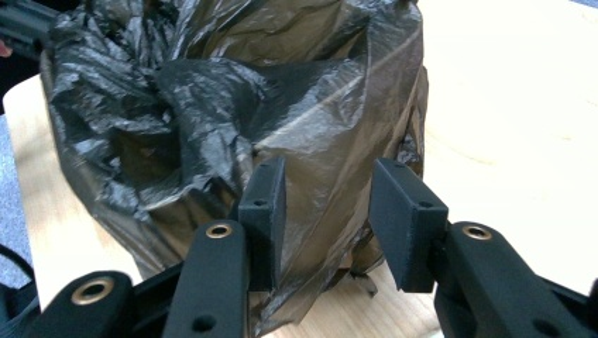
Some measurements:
**Question:** how far is pixel column 342, row 193 from pixel column 102, row 188 in real life
Use millimeters. Leave out the unit.
**Answer:** 106

**Question:** pixel column 102, row 188 further than 90 millimetres from cam
**Answer:** Yes.

**Question:** In this picture, how far from the camera is pixel column 342, row 193 in millimeters? Leave out the unit.
**Answer:** 134

**Question:** For pixel column 89, row 33 and pixel column 507, row 257, which is farther from the camera?
**Answer:** pixel column 89, row 33

